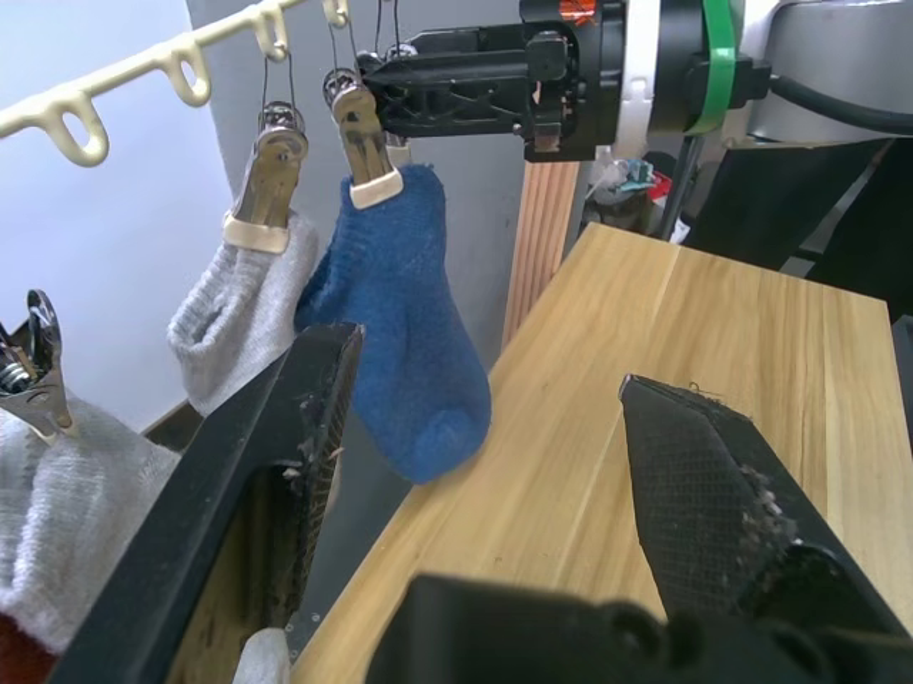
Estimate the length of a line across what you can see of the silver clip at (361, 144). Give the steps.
Physical span: about 4.8 cm
Edges: (337, 70), (380, 201)
Span in pixels = sqrt((380 - 337)^2 + (201 - 70)^2) = 138 px
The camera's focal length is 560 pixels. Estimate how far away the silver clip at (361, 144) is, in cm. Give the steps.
Depth = focal length * physical span / span in pixels = 560 * 4.8 / 138 = 19.5 cm
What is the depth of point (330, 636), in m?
0.30
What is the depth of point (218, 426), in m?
0.07
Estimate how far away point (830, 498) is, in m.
0.33
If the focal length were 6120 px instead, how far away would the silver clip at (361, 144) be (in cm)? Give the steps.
Depth = focal length * physical span / span in pixels = 6120 * 4.8 / 138 = 212.9 cm
